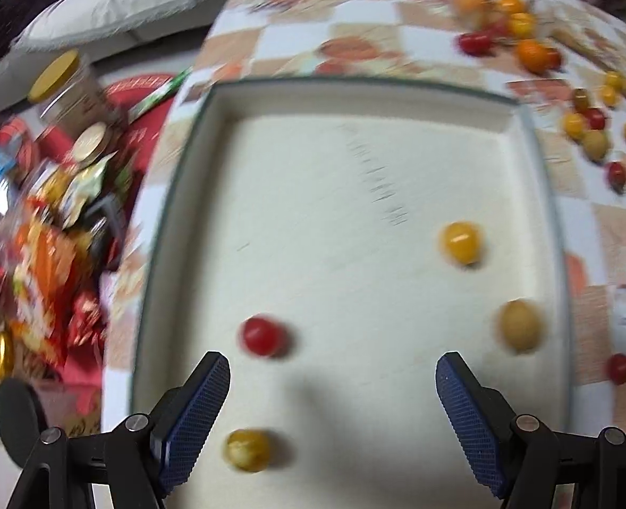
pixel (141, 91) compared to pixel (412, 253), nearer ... Pixel (412, 253).
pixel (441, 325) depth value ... 6.2in.
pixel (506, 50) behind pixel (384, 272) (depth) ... 2.6in.
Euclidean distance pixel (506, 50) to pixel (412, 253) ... 9.9in.
